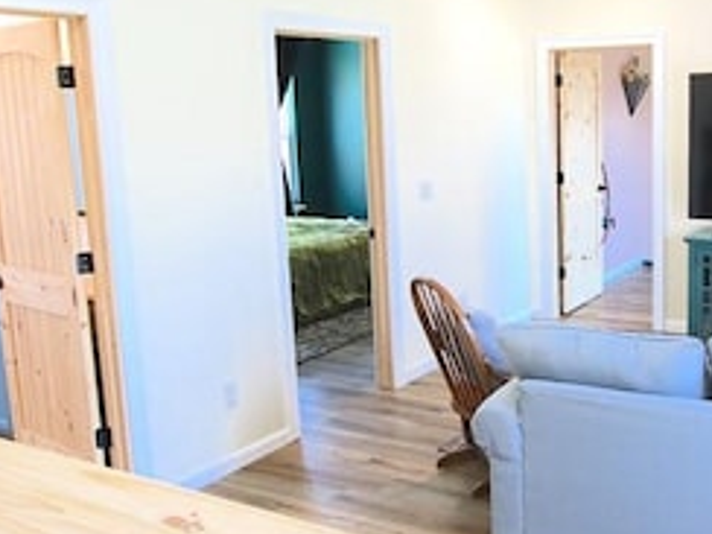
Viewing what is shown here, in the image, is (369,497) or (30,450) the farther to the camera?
(369,497)

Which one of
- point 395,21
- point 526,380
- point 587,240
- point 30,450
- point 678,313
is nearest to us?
point 30,450

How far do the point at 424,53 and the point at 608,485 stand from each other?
3.10 m

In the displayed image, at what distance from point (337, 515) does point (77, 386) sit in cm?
119

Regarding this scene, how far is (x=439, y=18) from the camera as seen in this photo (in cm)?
494

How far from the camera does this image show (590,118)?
252 inches

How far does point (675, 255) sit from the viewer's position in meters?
5.38

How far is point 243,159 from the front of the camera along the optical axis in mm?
3943

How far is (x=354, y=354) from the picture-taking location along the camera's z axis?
5629 mm

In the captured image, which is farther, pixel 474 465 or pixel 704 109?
pixel 704 109

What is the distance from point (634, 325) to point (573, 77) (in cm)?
197

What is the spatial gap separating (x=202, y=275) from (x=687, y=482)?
2316 millimetres

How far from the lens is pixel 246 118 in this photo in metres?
3.93

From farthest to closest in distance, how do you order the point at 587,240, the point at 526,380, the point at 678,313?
the point at 587,240
the point at 678,313
the point at 526,380

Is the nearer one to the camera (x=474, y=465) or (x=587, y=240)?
(x=474, y=465)

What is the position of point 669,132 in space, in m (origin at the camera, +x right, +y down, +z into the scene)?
(2.17, -0.93, 5.26)

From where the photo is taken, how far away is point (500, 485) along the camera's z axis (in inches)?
109

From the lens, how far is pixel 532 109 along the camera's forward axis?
19.2ft

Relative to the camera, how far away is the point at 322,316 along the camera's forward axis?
20.8 ft

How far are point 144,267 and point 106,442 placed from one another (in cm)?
74

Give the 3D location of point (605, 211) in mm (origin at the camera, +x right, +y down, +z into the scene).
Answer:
(2242, -490, 6971)

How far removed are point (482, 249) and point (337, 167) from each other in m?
3.19

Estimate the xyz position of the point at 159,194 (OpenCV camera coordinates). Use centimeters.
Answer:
(-76, -32, 366)
